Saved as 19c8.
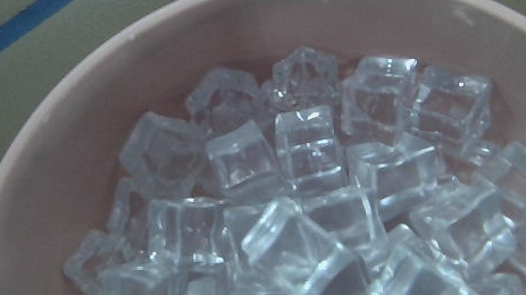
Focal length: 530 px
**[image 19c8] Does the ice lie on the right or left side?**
Left

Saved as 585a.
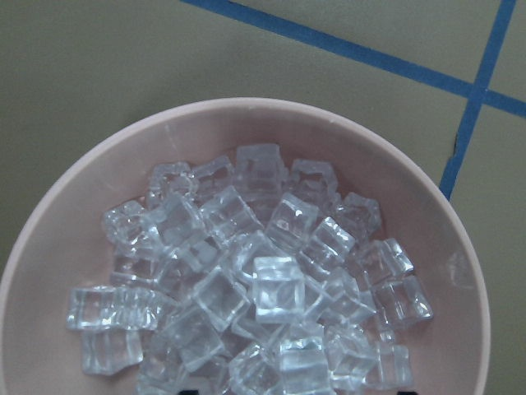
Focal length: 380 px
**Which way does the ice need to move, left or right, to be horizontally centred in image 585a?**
Right

